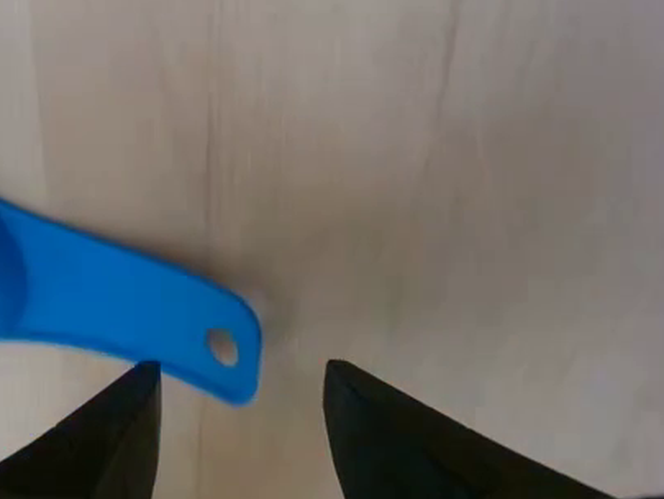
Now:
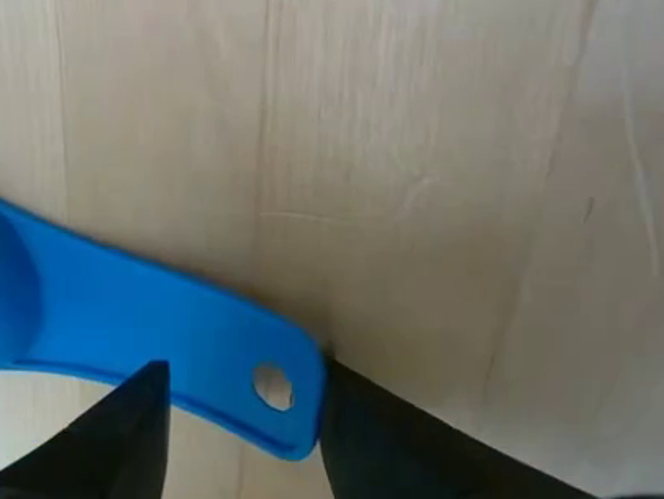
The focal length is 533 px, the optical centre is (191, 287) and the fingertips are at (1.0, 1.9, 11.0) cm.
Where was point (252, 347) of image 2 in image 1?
[205, 316]
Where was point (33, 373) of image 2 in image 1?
[20, 345]
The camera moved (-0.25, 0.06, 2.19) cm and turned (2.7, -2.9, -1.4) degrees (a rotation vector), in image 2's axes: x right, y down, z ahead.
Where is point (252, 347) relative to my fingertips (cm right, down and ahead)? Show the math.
Same point in image 1: (205, 316)
Lens distortion: small
Corrected for the turn = (205, 316) rotated by (-2.7, 2.9, 1.4) degrees = (231, 342)
Shift in x = 231 - 252 = -21 px
Pixels from centre = 231 - 191 = 40 px
Depth = (focal length * move right - pixels from centre * move ahead) / shift = (533 * (-0.25) - 40 * 2.19) / (-21) = (-133.25 - 87.6) / (-21) = -220.85 / (-21) = 10.5 cm
Right of the camera = (x - centre x) * depth / focal length = (252 - 191) * 10.5 / 533 = 1.2 cm
Down from the camera = (y - centre y) * depth / focal length = (347 - 287) * 10.5 / 533 = 1.2 cm
Offset = (right, down, depth) - fingertips = (1.2, 1.2, 10.5) - (1.0, 1.9, 11.0) = (0.2, -0.7, -0.5) cm
If I closed now, would that point be between the fingertips? yes
